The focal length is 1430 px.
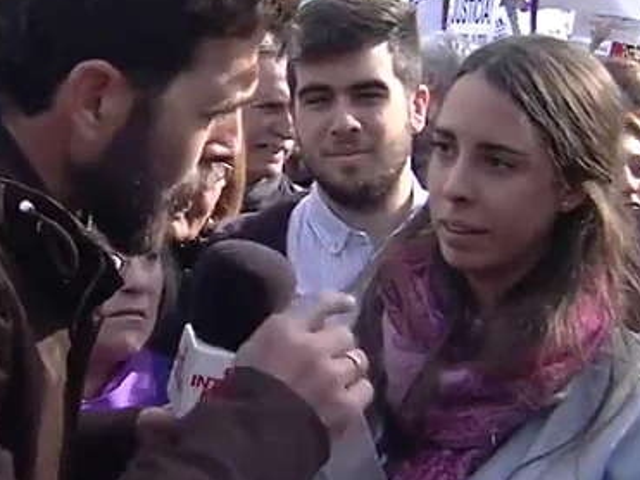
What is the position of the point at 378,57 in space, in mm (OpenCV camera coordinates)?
(156, -486, 3844)

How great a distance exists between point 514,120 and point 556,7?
329cm

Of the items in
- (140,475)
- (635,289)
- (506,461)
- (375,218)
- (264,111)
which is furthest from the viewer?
(264,111)

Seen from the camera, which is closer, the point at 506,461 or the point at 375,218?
the point at 506,461

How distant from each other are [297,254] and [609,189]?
1.42 meters

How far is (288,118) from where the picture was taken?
15.2ft

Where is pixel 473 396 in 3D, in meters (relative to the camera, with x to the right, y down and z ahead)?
(0.23, 0.24, 2.19)

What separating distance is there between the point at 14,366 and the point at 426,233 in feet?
3.95

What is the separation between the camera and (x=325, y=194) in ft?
12.4

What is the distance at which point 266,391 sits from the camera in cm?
151

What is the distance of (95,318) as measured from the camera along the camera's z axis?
67.5 inches

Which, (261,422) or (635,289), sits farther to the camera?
(635,289)

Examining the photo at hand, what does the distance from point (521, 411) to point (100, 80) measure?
3.02ft

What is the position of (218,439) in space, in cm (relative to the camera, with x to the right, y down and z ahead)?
(-10, 20, 146)

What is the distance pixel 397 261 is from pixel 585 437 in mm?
505

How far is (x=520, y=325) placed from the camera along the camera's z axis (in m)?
2.25

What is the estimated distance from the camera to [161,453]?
1461mm

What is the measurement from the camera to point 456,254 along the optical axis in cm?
237

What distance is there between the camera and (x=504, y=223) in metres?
2.34

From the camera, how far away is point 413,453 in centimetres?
228

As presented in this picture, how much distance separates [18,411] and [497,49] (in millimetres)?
1270

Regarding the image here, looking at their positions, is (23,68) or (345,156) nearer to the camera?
(23,68)

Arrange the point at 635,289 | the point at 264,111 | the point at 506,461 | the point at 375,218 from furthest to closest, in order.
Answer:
the point at 264,111, the point at 375,218, the point at 635,289, the point at 506,461
